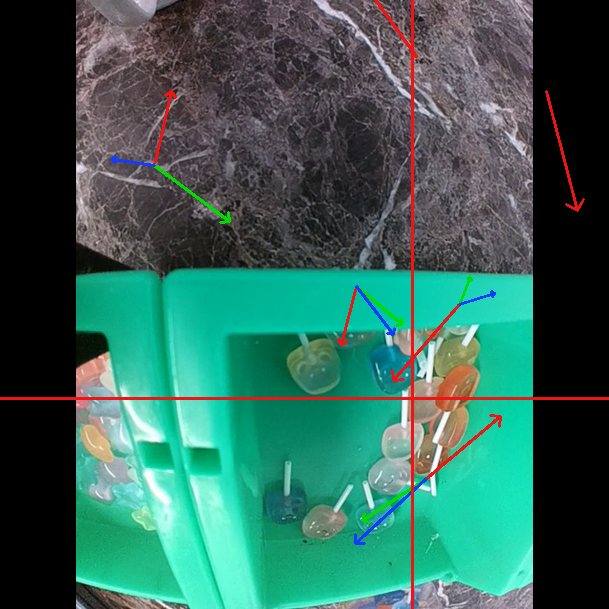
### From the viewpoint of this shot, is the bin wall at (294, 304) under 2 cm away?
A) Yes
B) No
B)

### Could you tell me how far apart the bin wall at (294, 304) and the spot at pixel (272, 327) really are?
0.5 cm.

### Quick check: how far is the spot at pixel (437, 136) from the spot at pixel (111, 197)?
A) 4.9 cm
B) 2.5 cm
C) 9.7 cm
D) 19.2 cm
D)

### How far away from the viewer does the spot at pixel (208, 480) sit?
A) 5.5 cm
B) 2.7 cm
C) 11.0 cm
A)

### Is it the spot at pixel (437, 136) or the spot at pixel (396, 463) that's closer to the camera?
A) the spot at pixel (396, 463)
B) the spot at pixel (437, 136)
A)

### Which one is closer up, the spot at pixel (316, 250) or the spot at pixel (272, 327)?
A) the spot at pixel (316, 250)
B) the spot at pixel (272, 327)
B)

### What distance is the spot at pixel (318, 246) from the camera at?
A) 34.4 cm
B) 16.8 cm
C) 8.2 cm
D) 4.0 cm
B)

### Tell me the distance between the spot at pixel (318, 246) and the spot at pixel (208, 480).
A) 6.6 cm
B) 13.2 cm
B)

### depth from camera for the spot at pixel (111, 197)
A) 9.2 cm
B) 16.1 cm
B)

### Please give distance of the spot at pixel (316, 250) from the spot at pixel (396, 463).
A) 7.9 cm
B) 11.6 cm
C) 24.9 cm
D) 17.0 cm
B)

